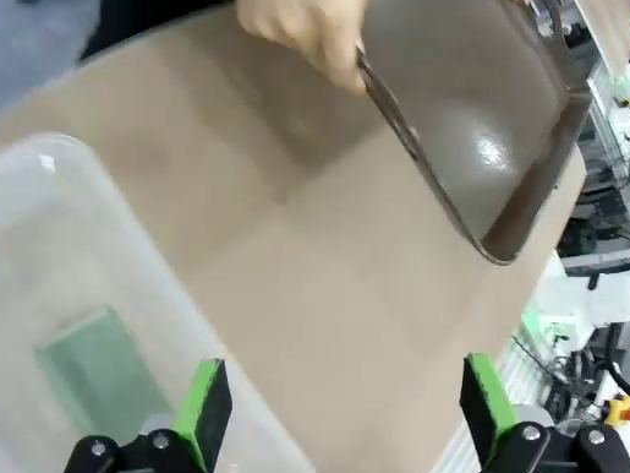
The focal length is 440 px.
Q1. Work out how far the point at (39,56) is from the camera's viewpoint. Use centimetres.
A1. 106.8 cm

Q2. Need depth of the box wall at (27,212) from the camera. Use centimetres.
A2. 30.0 cm

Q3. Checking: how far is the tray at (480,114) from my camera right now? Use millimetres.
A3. 371 mm

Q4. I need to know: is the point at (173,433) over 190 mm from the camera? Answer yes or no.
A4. no

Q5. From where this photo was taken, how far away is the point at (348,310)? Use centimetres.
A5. 46.9 cm

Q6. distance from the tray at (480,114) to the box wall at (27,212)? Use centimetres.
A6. 39.6 cm

